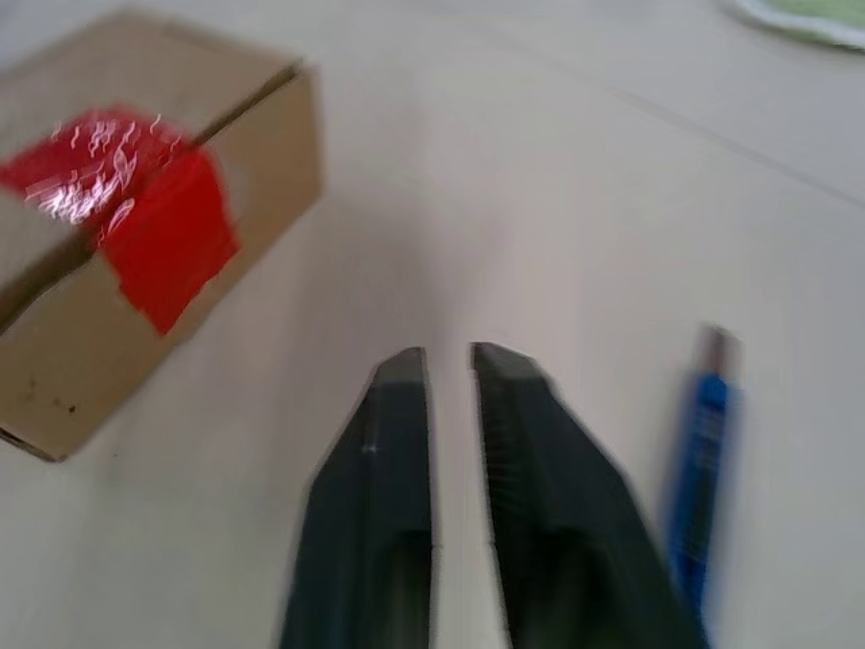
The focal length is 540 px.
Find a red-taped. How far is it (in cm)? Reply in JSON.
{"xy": [115, 172], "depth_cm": 14.6}
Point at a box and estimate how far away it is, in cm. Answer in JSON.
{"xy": [97, 303], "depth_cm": 14.4}
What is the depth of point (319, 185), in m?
0.221
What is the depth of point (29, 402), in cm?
13.9
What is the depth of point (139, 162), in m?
0.148
